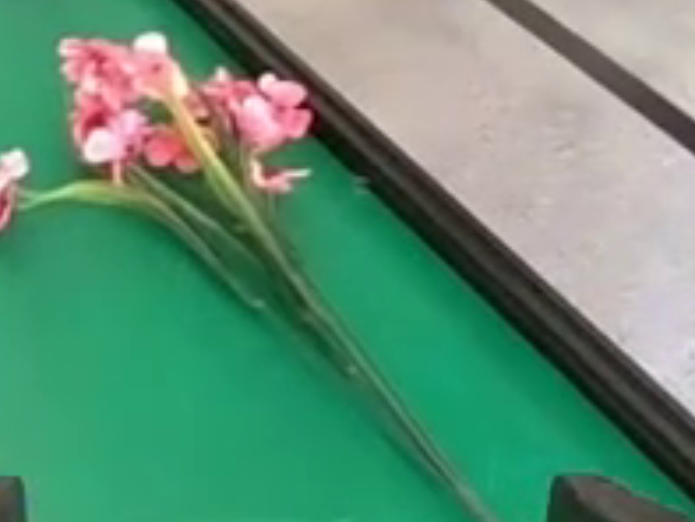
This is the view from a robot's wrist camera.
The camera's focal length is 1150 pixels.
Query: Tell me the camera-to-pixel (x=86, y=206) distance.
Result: 0.59 meters.
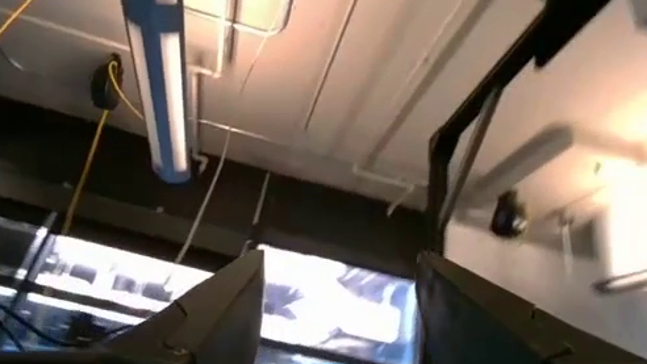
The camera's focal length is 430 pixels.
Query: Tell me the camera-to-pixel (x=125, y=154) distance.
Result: 3.06 meters.
